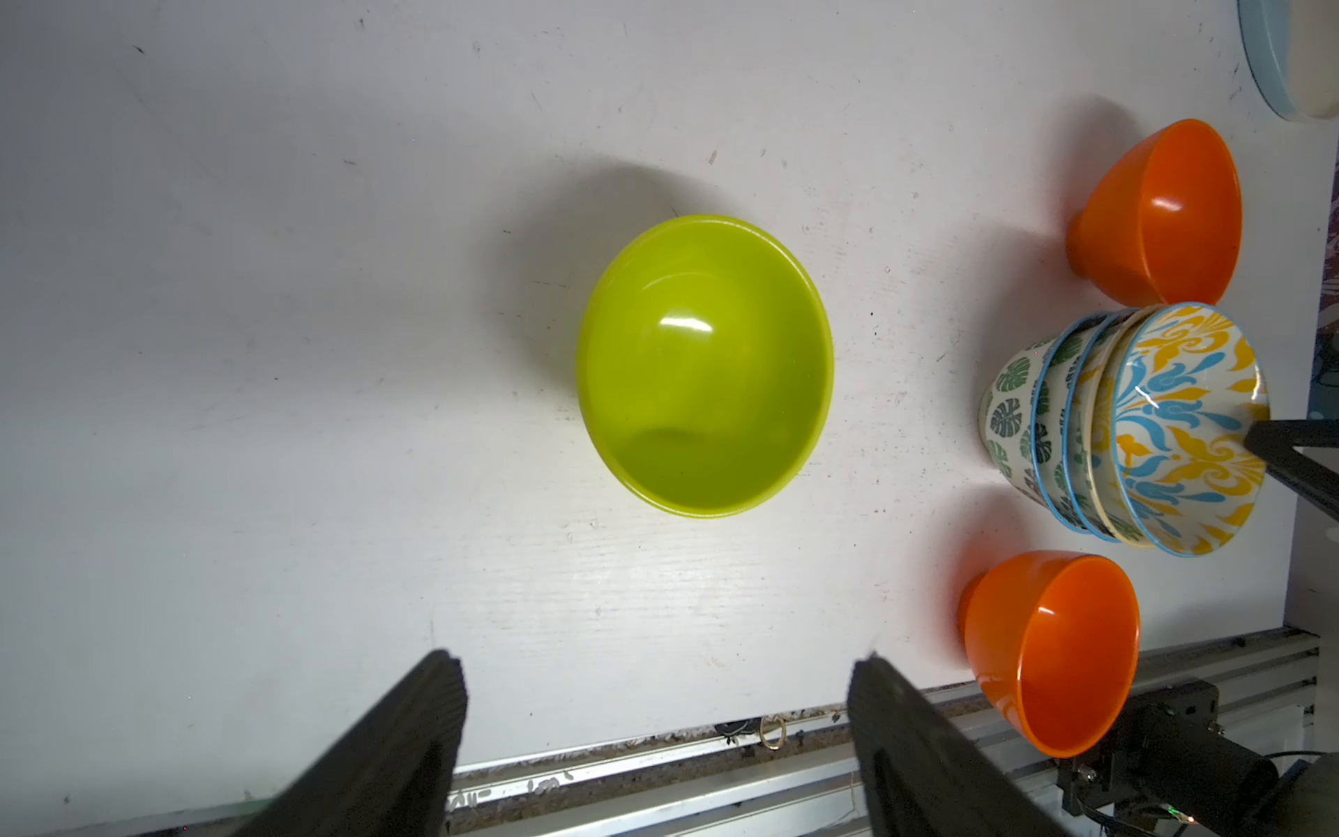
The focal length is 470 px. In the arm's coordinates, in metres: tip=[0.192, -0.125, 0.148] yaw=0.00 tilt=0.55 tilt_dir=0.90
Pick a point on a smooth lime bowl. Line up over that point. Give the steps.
Smooth lime bowl: pixel (704, 350)
Where the gripper would land: (560, 510)
Gap right in the picture ≈ 0.068 m
Gap up in the picture ≈ 0.072 m
Picture right, in the arm's axes = (cos(yaw), sin(yaw)) = (cos(0.00), sin(0.00)) = (1.000, 0.000)
Picture up, in the arm's axes = (-sin(yaw), cos(yaw)) = (0.000, 1.000)
Move = gap right * picture right + gap up * picture up = 0.068 * (1.000, 0.000) + 0.072 * (0.000, 1.000) = (0.068, 0.072) m
New position = tip + move = (0.192, -0.125) + (0.068, 0.072) = (0.260, -0.053) m
Distance to move = sqrt(0.068^2 + 0.072^2) = 0.099 m
Already lined up (within 0.02 m)? 0.099 >= 0.02, so no
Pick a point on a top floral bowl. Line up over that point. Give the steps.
Top floral bowl: pixel (1188, 405)
Where the gripper would land: (560, 510)
Gap right in the picture ≈ 0.346 m
Gap up in the picture ≈ 0.043 m
Picture right, in the arm's axes = (cos(yaw), sin(yaw)) = (cos(0.00), sin(0.00)) = (1.000, 0.000)
Picture up, in the arm's axes = (-sin(yaw), cos(yaw)) = (0.000, 1.000)
Move = gap right * picture right + gap up * picture up = 0.346 * (1.000, 0.000) + 0.043 * (0.000, 1.000) = (0.346, 0.043) m
New position = tip + move = (0.192, -0.125) + (0.346, 0.043) = (0.538, -0.082) m
Distance to move = sqrt(0.346^2 + 0.043^2) = 0.349 m
Already lined up (within 0.02 m)? 0.349 >= 0.02, so no
